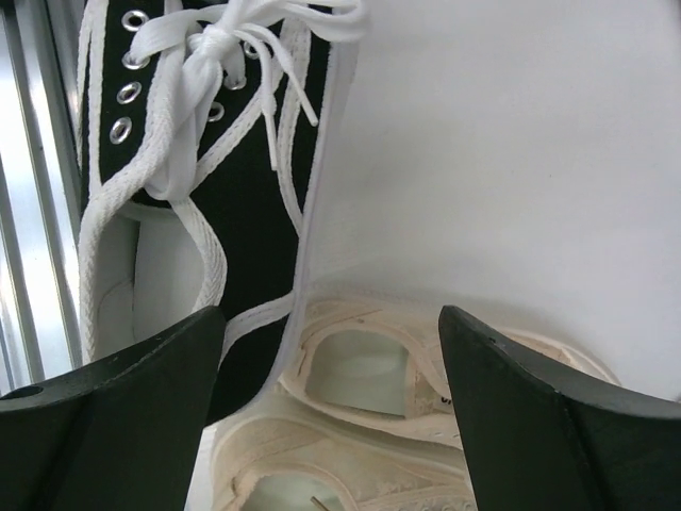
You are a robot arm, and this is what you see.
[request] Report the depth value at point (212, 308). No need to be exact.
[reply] 0.14 m, roughly.
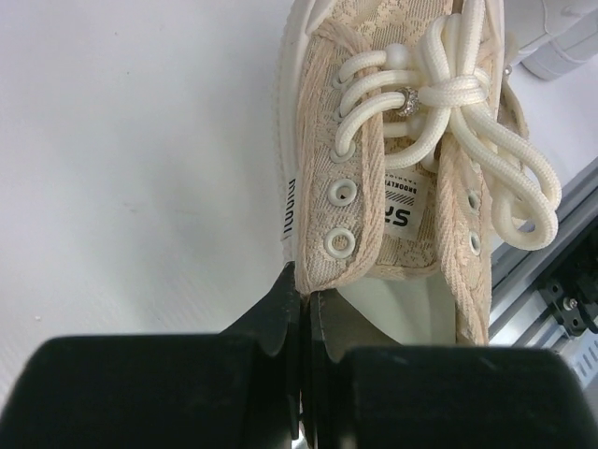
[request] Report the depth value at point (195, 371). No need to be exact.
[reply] 0.03 m, roughly.
